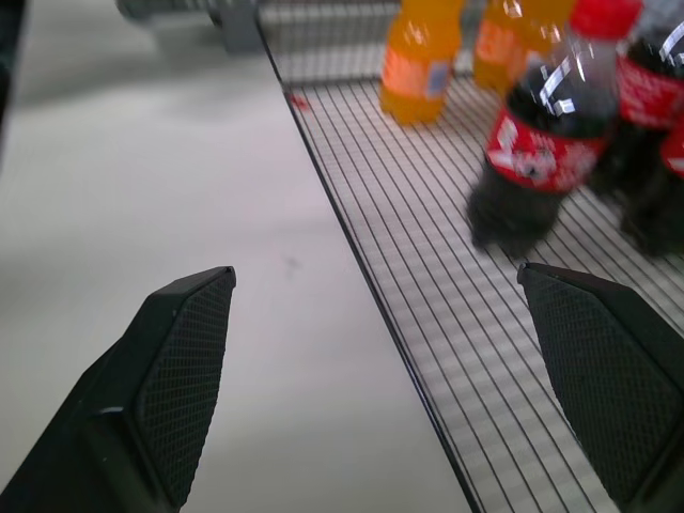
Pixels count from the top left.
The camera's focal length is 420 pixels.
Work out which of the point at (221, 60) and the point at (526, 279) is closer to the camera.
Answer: the point at (526, 279)
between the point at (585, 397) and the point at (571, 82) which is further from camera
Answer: the point at (571, 82)
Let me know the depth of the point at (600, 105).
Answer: approx. 22.0 centimetres
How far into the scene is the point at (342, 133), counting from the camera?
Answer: approx. 38.0 centimetres
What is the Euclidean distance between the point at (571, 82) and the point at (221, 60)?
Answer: approx. 35.9 centimetres
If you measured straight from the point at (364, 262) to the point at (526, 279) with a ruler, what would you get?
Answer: approx. 18.3 centimetres
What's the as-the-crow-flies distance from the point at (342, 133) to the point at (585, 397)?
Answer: approx. 33.5 centimetres
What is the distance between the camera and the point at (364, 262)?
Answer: approx. 28.1 centimetres
